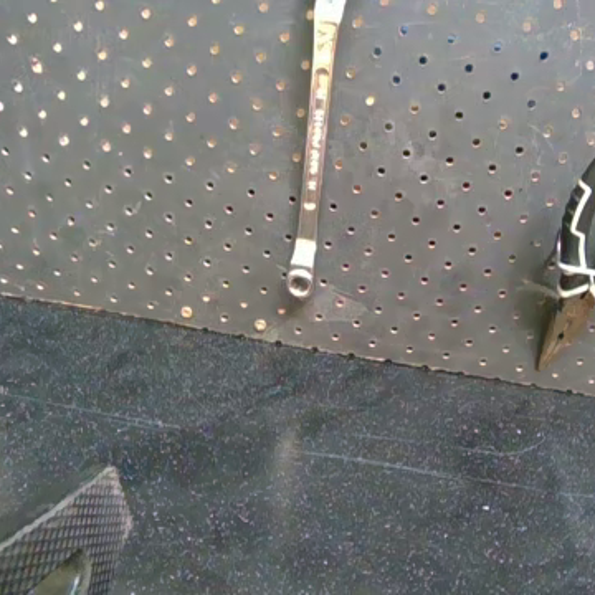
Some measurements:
Query: Does pointing the jaws straight at the wrench at x=318, y=151 require an upward or a downward shift in the gripper camera image?
Result: up
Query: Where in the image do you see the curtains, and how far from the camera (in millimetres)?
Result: This photo doesn't show any curtains.
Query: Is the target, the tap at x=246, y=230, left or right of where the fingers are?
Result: I don't see a tap.
